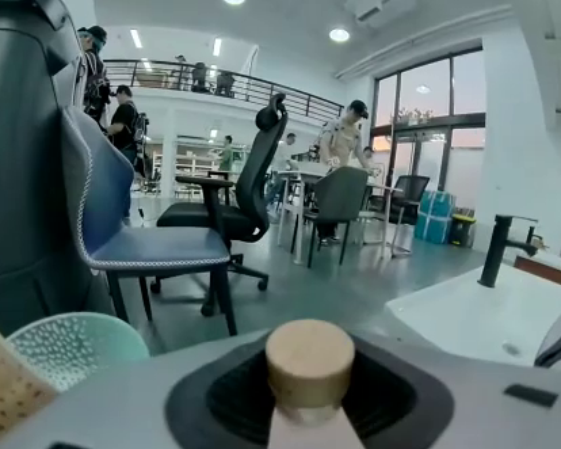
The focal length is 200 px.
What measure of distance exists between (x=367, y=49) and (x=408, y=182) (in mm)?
4842

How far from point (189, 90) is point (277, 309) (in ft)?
17.918

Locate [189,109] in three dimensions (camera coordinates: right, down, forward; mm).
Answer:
(-2219, -2738, 4419)

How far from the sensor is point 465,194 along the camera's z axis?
3.032 metres

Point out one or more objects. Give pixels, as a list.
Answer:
- small pale bottle (312, 434)

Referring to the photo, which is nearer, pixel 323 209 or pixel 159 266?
pixel 159 266

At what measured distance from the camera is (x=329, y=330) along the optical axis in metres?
0.077

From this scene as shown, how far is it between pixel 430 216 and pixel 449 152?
5.839ft

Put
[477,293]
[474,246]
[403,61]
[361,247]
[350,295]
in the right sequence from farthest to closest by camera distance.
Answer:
[403,61]
[474,246]
[361,247]
[350,295]
[477,293]

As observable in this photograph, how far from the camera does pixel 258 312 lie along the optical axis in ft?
3.156

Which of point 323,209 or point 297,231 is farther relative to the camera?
point 297,231

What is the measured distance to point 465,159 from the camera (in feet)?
9.887

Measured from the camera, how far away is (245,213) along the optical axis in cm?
104.8

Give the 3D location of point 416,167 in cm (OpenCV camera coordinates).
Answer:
(307.9, -134.4, 400.8)

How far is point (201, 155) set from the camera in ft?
15.824

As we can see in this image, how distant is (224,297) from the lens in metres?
0.600

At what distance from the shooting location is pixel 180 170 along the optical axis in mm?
4721

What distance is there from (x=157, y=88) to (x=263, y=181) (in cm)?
497.3
